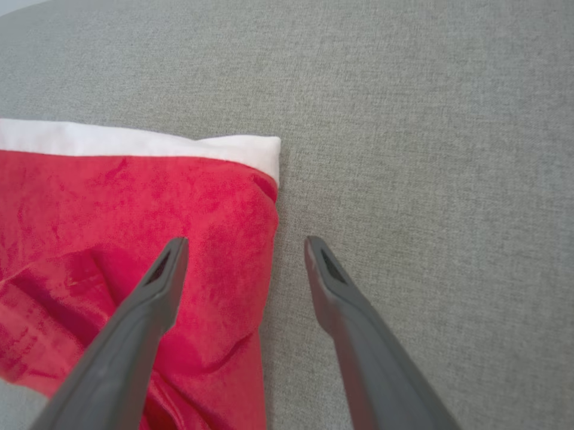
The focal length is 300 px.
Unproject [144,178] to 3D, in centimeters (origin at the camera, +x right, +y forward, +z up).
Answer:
(-7.2, 14.3, 1.8)

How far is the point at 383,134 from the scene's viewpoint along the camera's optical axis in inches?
5.82

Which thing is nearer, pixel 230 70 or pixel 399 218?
pixel 399 218

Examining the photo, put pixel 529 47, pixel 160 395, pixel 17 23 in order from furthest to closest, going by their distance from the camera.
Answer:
pixel 17 23
pixel 529 47
pixel 160 395

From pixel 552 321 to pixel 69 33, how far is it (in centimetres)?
38.9

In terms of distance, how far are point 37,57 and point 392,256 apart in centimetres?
35.3

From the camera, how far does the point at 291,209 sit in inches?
5.85

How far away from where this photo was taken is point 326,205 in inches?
5.71

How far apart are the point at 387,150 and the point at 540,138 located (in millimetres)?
61

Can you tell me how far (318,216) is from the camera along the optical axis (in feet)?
0.475

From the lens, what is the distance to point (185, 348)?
123mm

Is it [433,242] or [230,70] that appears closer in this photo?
[433,242]

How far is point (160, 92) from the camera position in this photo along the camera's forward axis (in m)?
0.190

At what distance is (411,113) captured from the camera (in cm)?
14.7

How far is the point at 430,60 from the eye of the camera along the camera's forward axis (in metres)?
0.153

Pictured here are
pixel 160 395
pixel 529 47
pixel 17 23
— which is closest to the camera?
pixel 160 395

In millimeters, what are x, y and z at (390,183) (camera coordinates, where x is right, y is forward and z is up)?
(47, 141, 14)

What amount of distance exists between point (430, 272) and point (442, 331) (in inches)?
0.93

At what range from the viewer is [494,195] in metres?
0.131

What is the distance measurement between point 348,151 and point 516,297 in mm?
91

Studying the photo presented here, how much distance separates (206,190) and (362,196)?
2.90 inches

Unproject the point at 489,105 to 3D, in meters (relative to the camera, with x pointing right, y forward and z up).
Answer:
(0.091, 0.141, 0.050)

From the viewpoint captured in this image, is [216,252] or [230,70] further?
[230,70]
